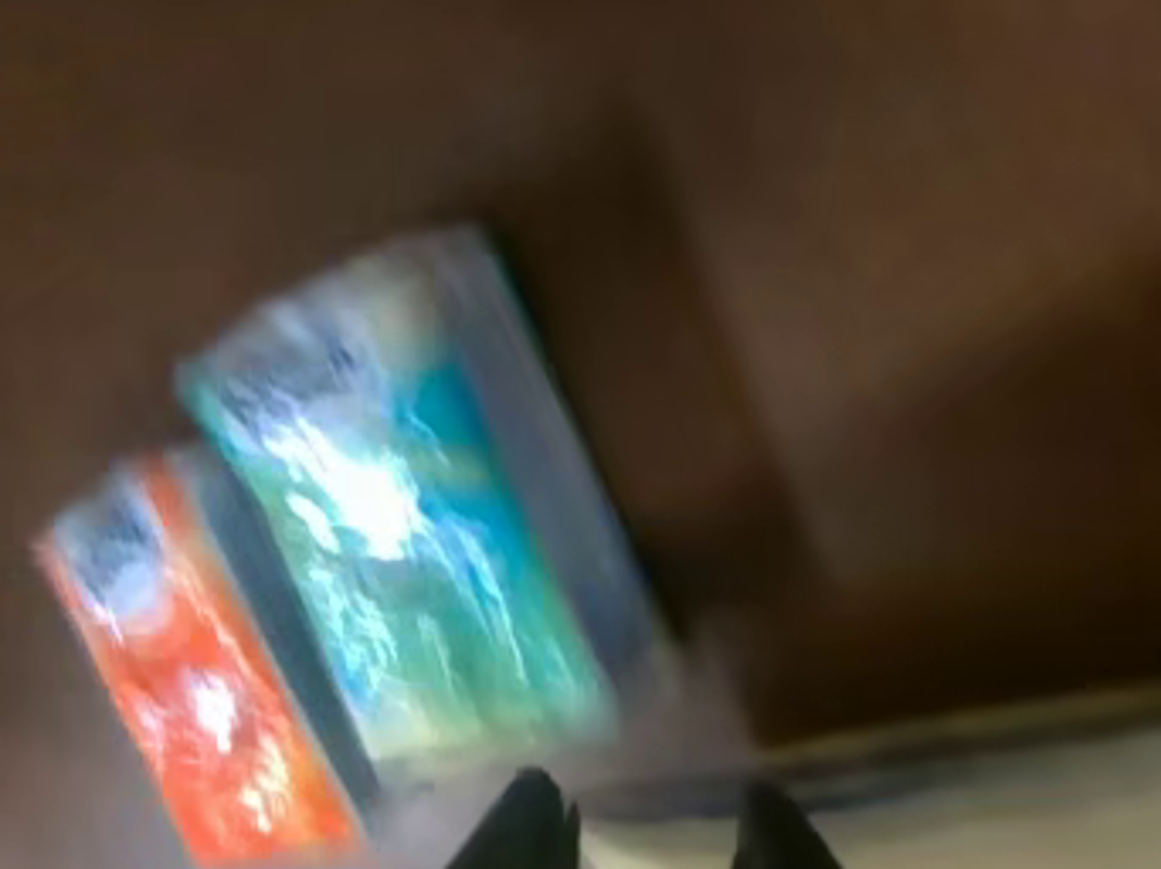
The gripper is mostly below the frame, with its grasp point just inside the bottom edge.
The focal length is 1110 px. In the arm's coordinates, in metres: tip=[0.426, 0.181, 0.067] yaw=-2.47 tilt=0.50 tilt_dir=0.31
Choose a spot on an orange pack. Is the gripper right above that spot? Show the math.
Orange pack: pixel (256, 799)
Where the gripper would land: (880, 554)
Offset right in the picture ≈ -0.106 m
Offset up in the picture ≈ -0.060 m
Picture right, in the arm's axes = (cos(yaw), sin(yaw)) = (cos(-2.47), sin(-2.47)) = (-0.783, -0.622)
Picture up, in the arm's axes = (-sin(yaw), cos(yaw)) = (0.622, -0.783)
Move = offset right × picture right + offset up × picture up = -0.106 × (-0.783, -0.622) + (-0.060) × (0.622, -0.783) = (0.046, 0.113) m
New position = tip + move = (0.426, 0.181) + (0.046, 0.113) = (0.472, 0.294) m
Length of the move = √(0.046² + 0.113²) = 0.122 m
Lined up (within 0.02 m)? 0.122 ≥ 0.02, so no
